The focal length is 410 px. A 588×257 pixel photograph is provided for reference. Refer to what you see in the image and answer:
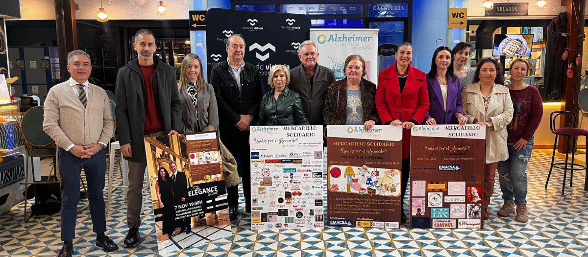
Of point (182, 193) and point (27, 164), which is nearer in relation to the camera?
point (182, 193)

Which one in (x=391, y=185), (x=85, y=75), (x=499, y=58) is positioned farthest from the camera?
(x=499, y=58)

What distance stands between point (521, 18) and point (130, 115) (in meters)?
7.41

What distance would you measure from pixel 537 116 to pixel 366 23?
4.62 meters

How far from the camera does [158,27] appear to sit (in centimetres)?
802

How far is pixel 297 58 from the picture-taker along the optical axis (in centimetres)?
565

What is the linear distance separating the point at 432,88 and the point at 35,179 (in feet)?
14.4

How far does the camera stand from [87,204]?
15.3 ft

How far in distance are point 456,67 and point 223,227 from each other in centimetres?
276

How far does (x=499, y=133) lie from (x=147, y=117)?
3.14 m

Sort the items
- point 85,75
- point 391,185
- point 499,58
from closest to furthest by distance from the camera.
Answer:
point 85,75 < point 391,185 < point 499,58

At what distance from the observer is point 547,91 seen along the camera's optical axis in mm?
7746

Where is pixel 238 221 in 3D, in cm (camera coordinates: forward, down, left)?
(399, 92, 54)

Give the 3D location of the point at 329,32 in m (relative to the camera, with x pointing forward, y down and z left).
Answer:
(6.01, -1.42, -0.52)

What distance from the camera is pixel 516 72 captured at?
3.81 m

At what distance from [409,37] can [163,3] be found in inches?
190

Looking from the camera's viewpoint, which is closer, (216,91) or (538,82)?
(216,91)

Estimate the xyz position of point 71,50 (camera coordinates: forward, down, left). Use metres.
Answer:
(6.36, -1.23, 3.49)

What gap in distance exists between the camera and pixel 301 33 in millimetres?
5594

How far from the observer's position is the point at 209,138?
3490 mm

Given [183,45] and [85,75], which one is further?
[183,45]

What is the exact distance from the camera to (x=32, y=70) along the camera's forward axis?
7.36 meters

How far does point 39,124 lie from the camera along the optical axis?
4.10m
